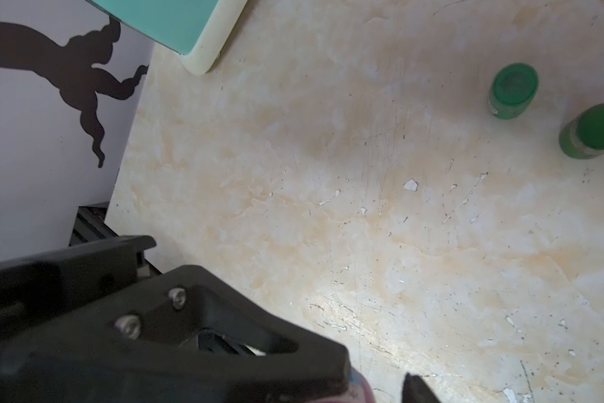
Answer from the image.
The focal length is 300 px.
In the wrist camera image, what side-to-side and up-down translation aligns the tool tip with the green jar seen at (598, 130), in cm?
right by 19.6, then up by 5.0
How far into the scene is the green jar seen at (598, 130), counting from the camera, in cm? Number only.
21.6
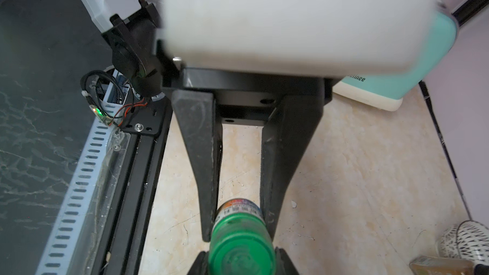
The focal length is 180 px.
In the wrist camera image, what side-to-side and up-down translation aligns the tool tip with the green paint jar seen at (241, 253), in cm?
right by 0.0, then up by 1.1
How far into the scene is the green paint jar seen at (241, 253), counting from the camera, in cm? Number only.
8.6
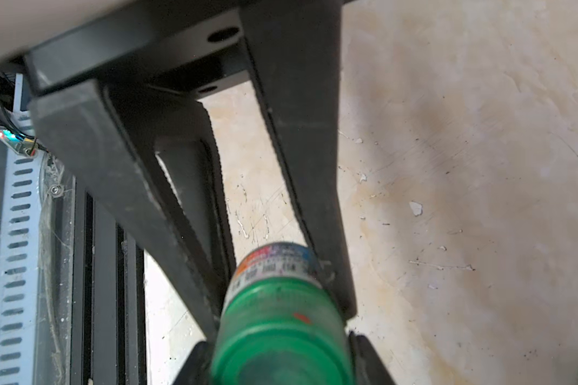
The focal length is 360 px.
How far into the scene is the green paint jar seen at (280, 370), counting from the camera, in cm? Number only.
7.8
